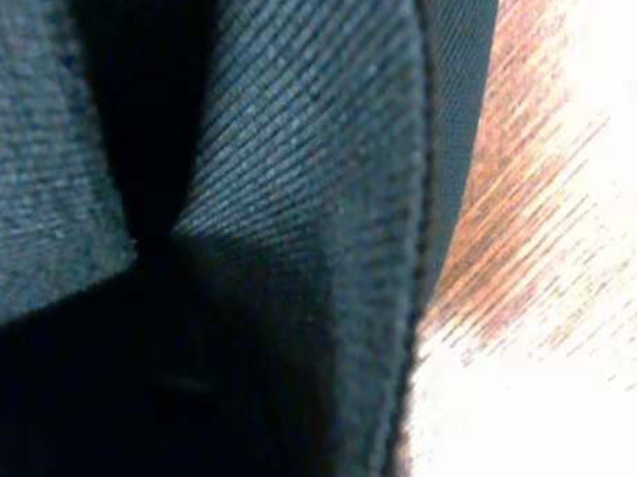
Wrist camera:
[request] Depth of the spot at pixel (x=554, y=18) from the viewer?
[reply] About 8.1cm.
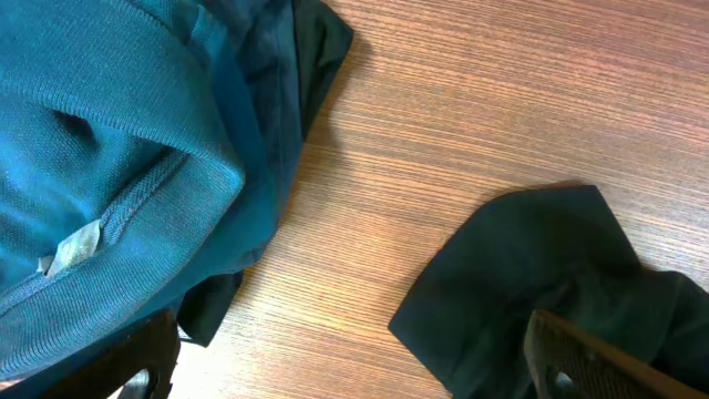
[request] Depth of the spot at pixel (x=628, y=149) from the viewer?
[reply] About 24.9cm.
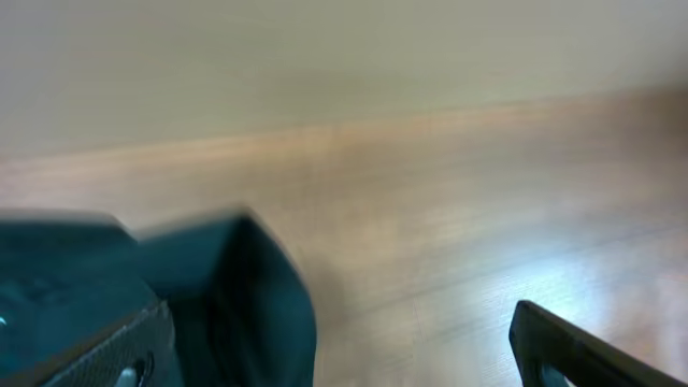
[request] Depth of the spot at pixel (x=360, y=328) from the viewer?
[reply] About 33.2cm.
